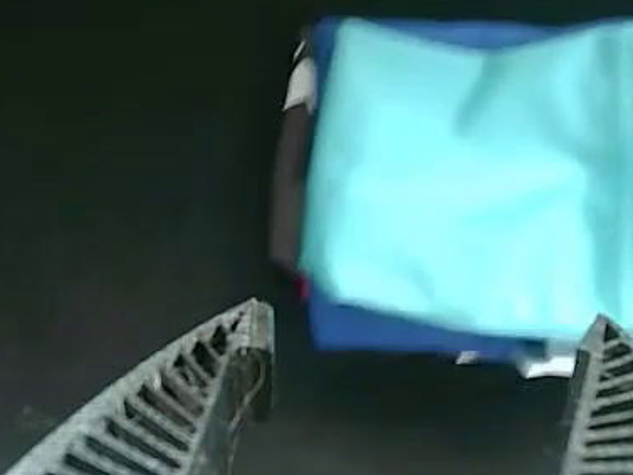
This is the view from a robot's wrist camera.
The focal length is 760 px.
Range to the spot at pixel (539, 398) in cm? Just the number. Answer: 37.8
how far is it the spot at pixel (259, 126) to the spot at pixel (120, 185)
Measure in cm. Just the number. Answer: 7.9
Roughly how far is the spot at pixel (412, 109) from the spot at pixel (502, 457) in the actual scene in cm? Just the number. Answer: 16.9
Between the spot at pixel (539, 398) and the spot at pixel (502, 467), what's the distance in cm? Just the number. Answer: 3.8
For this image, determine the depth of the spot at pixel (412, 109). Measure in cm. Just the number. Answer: 33.5
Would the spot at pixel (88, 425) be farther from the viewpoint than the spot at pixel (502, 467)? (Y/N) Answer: N.
